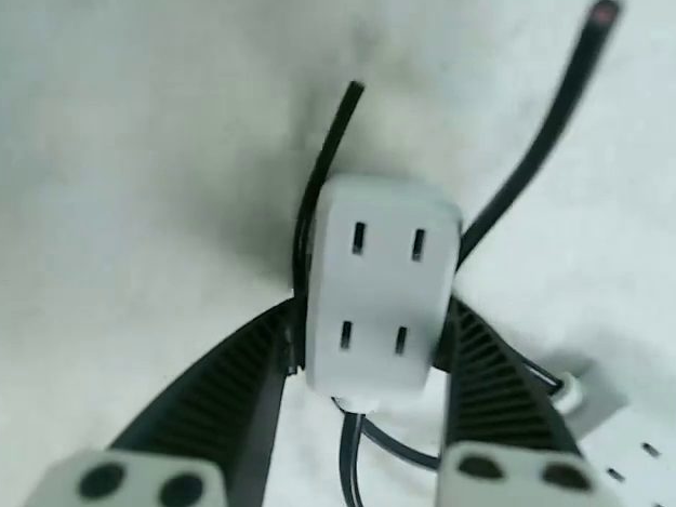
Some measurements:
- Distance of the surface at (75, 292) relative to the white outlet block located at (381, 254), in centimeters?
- It comes to 8 centimeters.
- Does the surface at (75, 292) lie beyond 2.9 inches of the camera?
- Yes.
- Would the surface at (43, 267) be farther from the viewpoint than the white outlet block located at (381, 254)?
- Yes.
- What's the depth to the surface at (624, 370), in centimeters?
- The surface at (624, 370) sits about 15 centimeters away.
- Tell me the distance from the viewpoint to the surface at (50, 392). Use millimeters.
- Estimated at 140 millimeters.
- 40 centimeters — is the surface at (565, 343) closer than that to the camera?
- Yes.
